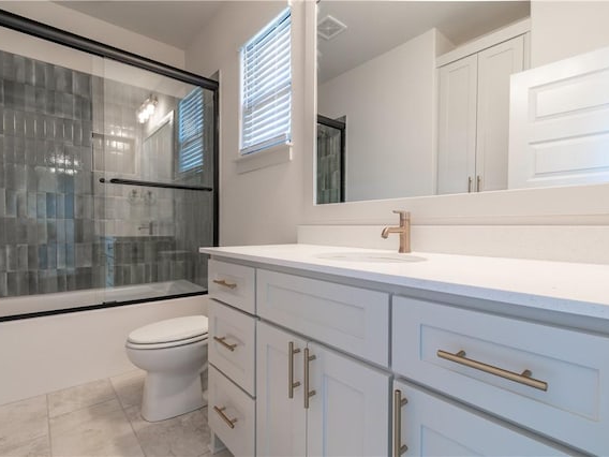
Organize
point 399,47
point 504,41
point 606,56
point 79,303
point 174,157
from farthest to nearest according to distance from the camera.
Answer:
point 174,157
point 79,303
point 399,47
point 504,41
point 606,56

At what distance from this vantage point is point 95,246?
2480mm

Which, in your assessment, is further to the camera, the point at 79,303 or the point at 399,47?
the point at 79,303

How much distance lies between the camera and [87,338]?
1875mm

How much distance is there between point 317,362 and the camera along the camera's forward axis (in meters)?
0.82

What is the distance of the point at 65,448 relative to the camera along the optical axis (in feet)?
4.23

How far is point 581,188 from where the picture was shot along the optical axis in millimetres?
833

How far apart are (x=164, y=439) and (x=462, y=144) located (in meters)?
1.74

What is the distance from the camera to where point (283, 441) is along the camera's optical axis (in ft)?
3.07

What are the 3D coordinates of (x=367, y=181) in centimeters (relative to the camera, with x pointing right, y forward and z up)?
(28, 139, 21)

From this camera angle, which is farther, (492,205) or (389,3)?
(389,3)

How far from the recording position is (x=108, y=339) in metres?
1.95

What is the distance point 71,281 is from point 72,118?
133cm

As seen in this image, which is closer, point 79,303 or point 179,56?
point 79,303

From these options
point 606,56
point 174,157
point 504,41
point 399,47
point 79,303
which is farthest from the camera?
point 174,157

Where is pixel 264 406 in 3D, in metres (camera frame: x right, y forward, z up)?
(-0.13, 1.00, -0.57)

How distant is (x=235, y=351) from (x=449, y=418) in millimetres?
779

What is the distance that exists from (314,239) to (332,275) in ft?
2.56

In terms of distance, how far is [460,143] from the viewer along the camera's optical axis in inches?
43.3

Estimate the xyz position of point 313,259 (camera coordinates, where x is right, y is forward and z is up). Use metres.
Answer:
(0.03, 0.94, -0.09)

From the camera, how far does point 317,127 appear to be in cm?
160

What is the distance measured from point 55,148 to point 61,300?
1203 millimetres

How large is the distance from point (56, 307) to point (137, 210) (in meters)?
0.85
